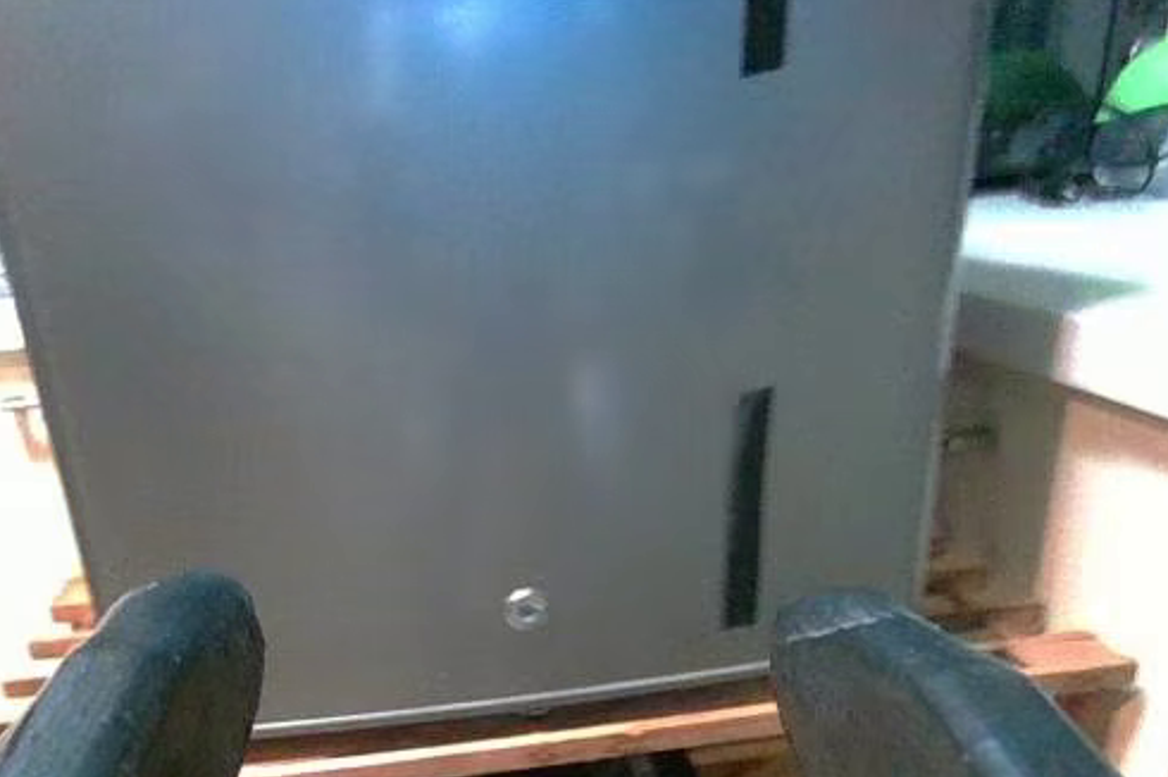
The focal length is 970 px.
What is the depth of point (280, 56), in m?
0.358
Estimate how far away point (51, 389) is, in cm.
39.7
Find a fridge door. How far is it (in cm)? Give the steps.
Location: (458, 303)
Edges: (27, 334), (949, 334)
Size in pixels = 949 − 27 = 922 px
Real size ≈ 39.4 cm
Distance from the camera = focal length × real size / size in pixels = 970 × 39.4 / 922 = 41.5 cm
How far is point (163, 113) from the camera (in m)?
0.362
